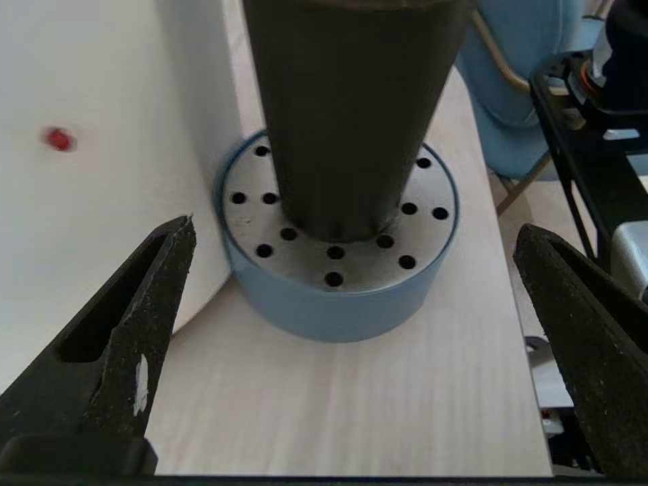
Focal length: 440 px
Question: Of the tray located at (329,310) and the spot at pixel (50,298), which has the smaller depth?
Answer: The spot at pixel (50,298).

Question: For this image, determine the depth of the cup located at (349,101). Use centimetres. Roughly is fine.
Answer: 14 cm.

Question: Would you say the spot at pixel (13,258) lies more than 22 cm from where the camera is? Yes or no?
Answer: No.

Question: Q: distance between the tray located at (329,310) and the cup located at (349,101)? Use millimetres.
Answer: 99 mm.

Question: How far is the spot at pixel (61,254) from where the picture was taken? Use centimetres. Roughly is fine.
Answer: 15 cm.

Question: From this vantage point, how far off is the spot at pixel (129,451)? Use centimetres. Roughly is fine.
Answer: 6 cm.

